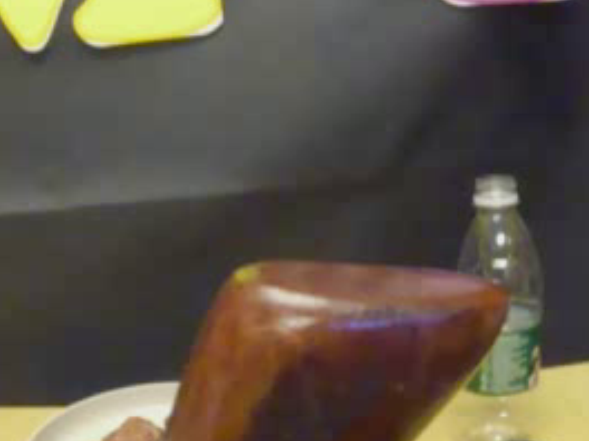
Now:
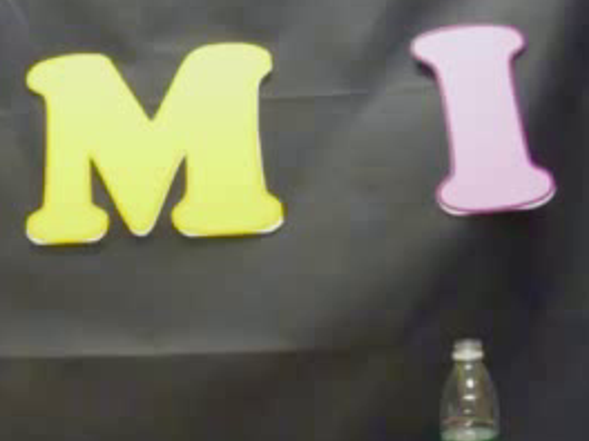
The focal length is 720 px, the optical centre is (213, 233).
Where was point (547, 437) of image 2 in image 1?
[586, 306]
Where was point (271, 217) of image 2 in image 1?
[206, 14]
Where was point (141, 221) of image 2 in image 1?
[34, 33]
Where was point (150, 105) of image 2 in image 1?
out of view
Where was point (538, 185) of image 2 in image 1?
out of view
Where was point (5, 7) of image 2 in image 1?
out of view
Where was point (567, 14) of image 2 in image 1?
out of view
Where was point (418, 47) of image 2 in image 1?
out of view
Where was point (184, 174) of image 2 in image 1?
out of view
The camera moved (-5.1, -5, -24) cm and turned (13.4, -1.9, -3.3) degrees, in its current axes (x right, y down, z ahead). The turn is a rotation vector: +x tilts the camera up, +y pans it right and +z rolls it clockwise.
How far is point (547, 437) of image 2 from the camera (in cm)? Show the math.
Match in image 1: (586, 306)
Lens distortion: too large to triangulate
Depth ≈ 91.3 cm
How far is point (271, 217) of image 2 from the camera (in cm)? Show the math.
Match in image 1: (206, 14)
Lens distortion: too large to triangulate
Depth ≈ 97.1 cm
